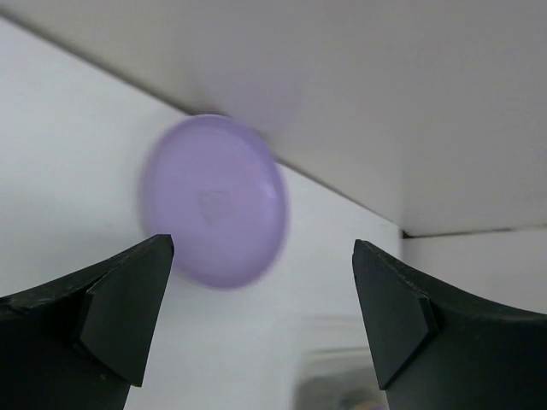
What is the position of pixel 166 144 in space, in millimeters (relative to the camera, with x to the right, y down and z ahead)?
(-117, -69, 365)

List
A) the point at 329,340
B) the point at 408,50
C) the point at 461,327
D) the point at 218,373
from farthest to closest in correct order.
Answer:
1. the point at 329,340
2. the point at 218,373
3. the point at 408,50
4. the point at 461,327

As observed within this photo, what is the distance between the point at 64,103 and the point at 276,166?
0.258m

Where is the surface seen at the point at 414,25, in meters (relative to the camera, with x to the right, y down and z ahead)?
(0.110, -0.143, 0.259)

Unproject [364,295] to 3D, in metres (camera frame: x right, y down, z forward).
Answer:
(0.035, 0.034, 0.128)

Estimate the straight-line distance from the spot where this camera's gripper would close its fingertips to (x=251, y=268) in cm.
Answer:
28.6

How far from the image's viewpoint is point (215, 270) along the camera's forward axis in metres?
0.394

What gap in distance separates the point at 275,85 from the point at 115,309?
0.300 meters

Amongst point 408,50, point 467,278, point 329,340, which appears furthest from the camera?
point 467,278

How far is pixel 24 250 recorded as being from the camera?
266 mm

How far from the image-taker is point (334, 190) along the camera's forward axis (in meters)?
0.611

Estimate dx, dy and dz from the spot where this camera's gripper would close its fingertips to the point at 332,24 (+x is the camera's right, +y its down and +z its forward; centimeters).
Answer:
(5.3, -16.4, 11.8)

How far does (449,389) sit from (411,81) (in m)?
0.311

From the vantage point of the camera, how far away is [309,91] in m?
0.352

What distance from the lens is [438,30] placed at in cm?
26.1

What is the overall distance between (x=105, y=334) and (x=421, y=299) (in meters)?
0.085

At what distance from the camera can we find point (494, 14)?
0.797 feet

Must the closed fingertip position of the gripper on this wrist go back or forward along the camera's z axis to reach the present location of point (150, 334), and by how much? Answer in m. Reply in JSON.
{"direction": "back", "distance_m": 0.022}

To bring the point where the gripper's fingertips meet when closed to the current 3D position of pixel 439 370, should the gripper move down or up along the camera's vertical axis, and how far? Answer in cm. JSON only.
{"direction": "down", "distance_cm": 1.8}

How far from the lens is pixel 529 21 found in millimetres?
246

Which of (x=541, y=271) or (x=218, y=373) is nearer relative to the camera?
(x=218, y=373)

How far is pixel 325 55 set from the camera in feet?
0.987

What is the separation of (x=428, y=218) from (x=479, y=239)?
0.359 feet

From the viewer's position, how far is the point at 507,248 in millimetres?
643

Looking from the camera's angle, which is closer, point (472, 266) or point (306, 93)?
point (306, 93)

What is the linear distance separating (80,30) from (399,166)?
1.388ft

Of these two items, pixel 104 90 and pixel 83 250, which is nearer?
pixel 83 250
